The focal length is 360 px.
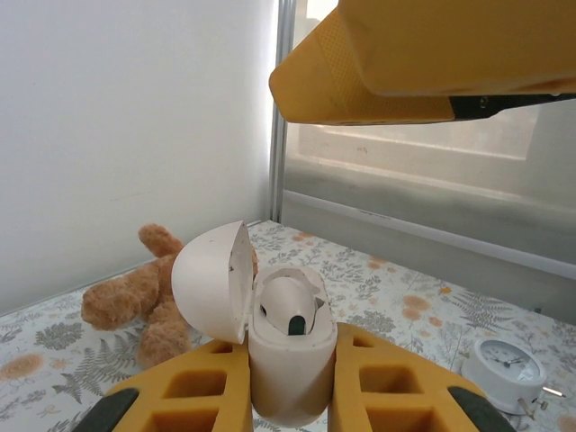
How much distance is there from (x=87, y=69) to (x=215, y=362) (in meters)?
0.652

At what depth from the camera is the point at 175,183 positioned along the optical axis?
77.9 cm

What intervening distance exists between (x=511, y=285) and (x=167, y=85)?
2.689 ft

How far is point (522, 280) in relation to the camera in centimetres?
72.7

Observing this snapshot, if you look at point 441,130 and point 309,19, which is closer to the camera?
point 441,130

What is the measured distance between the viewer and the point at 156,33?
652 mm

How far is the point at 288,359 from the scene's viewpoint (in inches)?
2.80

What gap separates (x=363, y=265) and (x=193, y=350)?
702mm

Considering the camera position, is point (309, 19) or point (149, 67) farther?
point (309, 19)

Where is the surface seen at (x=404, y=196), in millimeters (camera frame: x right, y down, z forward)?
(286, -46, 841)

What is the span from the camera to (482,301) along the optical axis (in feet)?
2.116

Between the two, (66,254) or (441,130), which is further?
(441,130)

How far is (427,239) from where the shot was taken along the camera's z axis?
829 millimetres

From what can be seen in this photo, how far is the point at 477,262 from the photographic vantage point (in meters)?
0.773

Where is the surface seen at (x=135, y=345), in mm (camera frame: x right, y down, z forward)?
(-204, 177, 483)

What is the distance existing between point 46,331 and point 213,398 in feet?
1.835

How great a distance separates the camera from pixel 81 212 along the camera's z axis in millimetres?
636
